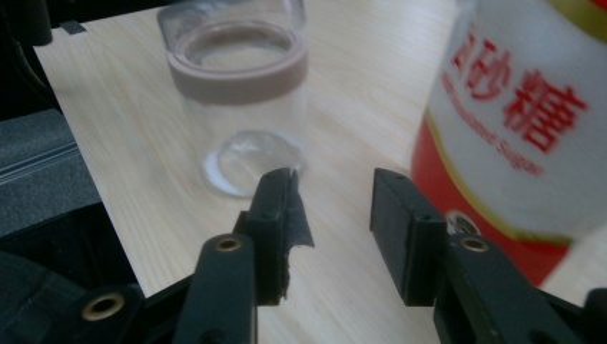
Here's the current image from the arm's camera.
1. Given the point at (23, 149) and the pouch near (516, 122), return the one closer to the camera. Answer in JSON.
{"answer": "pouch near (516, 122)"}
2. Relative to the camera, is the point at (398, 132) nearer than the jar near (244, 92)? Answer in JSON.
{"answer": false}
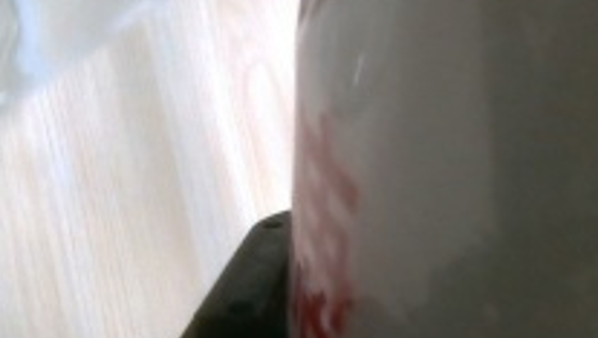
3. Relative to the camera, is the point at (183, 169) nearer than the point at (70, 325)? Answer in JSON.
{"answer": false}
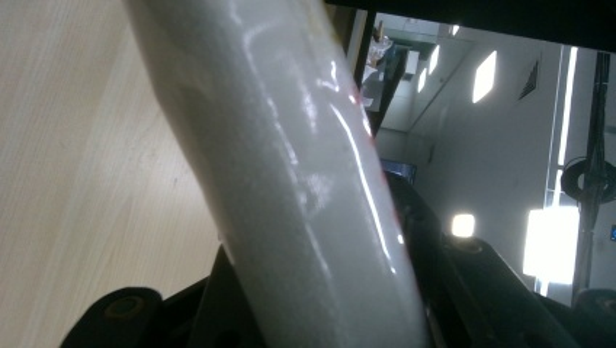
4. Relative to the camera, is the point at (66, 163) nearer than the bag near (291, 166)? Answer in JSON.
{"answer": false}
